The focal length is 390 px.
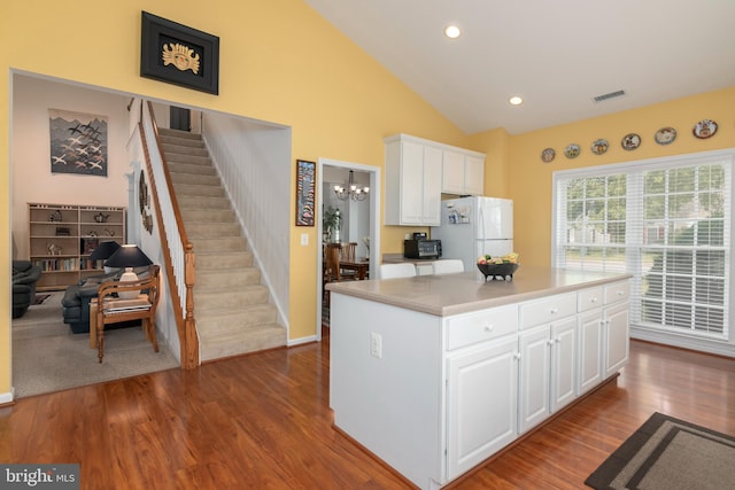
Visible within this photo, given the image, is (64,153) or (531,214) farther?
(64,153)

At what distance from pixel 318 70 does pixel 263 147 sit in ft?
3.65

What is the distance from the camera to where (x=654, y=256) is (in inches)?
181

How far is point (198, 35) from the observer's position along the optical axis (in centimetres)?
338

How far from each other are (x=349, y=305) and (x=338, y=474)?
0.88 metres

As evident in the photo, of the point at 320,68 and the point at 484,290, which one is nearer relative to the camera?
the point at 484,290

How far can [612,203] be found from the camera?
4.89 m

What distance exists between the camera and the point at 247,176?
5.16 metres

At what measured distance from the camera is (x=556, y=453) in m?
2.21

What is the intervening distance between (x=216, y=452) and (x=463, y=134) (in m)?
5.41

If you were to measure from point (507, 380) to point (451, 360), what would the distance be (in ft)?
1.67

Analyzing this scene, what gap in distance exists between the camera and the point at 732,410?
110 inches

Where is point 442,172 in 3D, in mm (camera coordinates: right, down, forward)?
(1043, -1003, 5344)

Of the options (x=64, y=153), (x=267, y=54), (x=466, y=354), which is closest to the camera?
(x=466, y=354)

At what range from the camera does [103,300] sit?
148 inches

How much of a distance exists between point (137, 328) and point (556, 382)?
476cm

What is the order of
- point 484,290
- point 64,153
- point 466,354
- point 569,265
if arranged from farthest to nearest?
point 64,153 > point 569,265 > point 484,290 > point 466,354

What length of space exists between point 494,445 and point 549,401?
648 mm

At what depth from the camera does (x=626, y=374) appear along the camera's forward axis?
11.5 ft

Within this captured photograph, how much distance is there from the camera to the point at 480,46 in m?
4.14

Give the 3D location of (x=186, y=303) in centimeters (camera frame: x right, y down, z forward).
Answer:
(-165, 54, 352)

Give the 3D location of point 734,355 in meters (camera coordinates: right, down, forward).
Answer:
(3.83, 1.15, 4.02)
